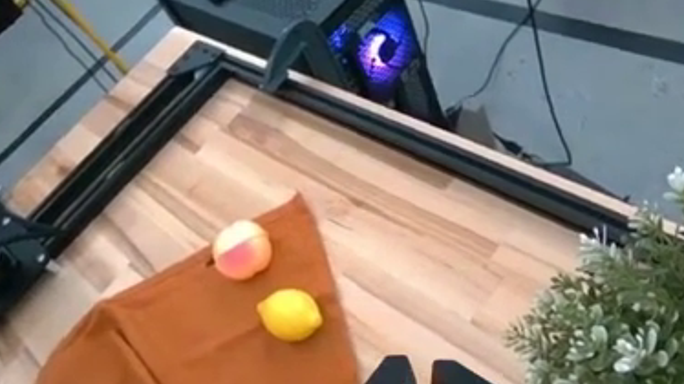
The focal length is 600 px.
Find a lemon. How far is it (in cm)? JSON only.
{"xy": [289, 311], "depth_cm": 48.3}
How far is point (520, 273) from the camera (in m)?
0.471
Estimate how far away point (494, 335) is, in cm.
45.4
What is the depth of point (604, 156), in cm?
145.6
